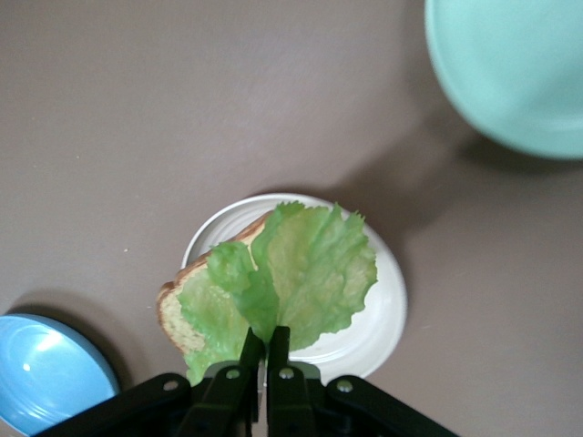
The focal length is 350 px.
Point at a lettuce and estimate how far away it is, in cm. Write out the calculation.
Position in the image: (304, 277)
Opposite edges: (182, 311), (372, 250)
Apparent span = √((372 − 182)² + (311 − 250)²) = 200 px
Actual span ≈ 9.9 cm
Distance from the camera = focal length × actual span ÷ apparent span = 350 × 9.9 ÷ 200 = 17.3 cm
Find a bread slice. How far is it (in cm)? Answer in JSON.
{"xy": [183, 336], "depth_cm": 31.7}
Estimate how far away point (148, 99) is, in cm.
29.8
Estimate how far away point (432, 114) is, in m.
0.257
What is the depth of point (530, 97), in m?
0.236
